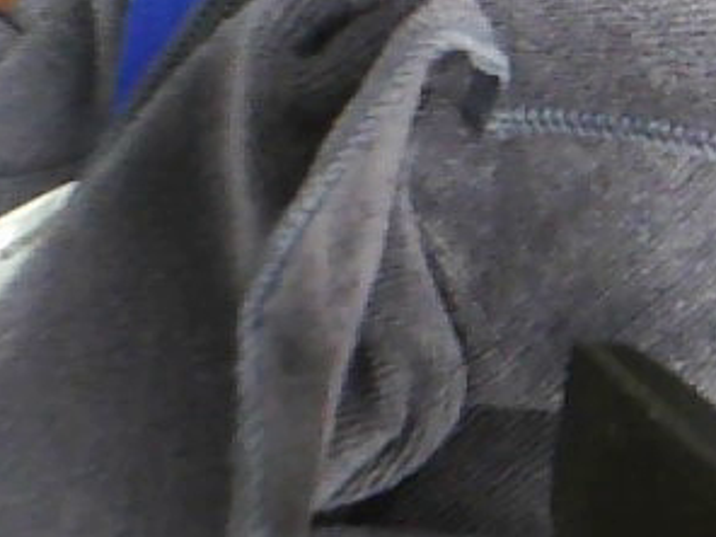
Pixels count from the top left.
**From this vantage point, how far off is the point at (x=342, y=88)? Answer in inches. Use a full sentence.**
The depth at the point at (x=342, y=88) is 6.3 inches.

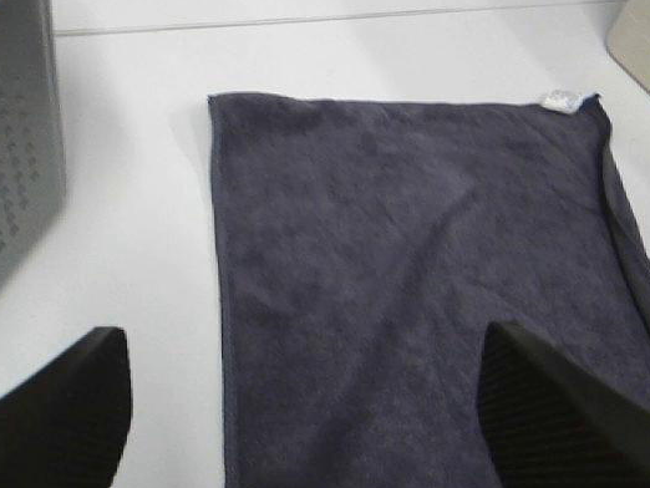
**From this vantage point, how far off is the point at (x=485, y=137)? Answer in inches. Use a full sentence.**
The depth at the point at (x=485, y=137) is 18.8 inches.

